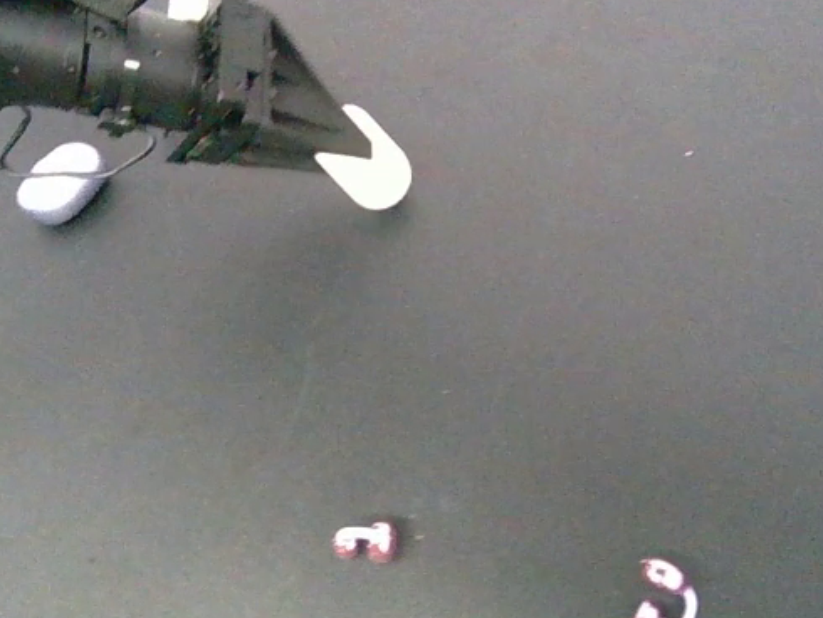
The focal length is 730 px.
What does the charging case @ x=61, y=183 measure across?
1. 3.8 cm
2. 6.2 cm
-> 2
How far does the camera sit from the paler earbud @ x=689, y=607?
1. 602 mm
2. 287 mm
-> 2
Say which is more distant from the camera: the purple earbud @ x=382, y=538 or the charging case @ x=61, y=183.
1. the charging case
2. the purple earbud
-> 1
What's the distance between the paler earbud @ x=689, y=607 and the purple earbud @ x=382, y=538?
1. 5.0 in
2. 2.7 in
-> 1
